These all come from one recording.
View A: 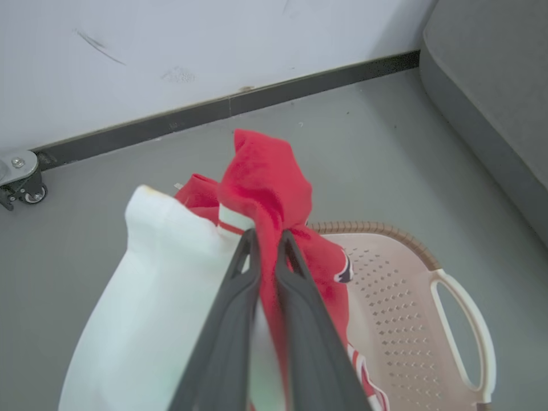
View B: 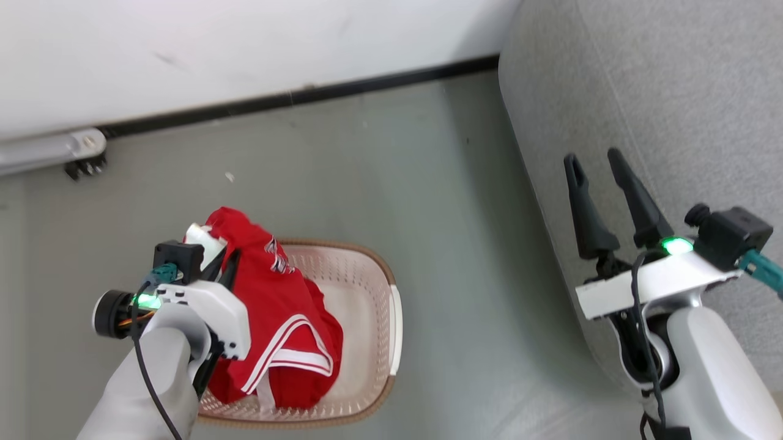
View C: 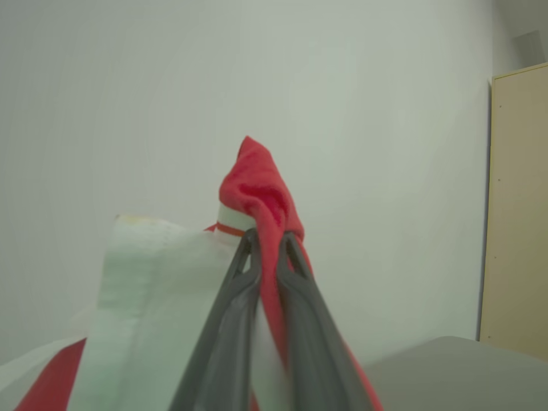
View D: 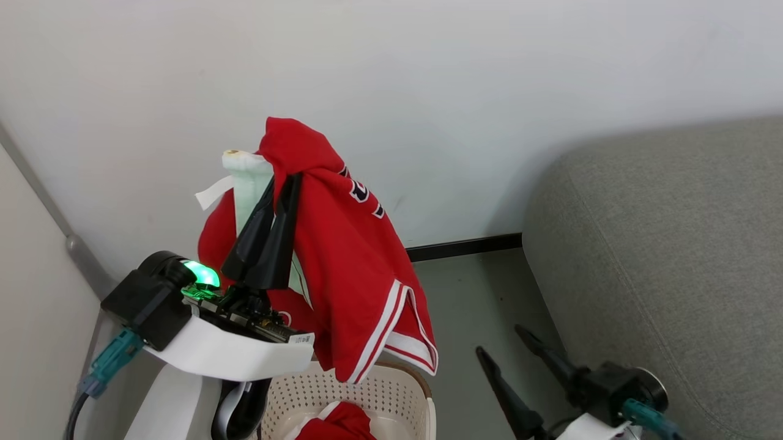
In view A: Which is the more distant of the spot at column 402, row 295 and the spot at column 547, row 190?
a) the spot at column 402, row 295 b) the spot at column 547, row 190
b
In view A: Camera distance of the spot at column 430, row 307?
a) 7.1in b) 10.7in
b
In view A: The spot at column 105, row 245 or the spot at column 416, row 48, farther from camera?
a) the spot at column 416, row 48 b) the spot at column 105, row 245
a
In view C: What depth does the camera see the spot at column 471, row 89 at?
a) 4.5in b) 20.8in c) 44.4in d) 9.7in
c
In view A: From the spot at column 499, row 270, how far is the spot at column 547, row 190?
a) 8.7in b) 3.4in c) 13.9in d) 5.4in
d
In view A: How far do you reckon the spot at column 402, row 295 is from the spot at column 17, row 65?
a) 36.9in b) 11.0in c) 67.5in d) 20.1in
d
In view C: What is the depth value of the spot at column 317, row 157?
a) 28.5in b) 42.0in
a
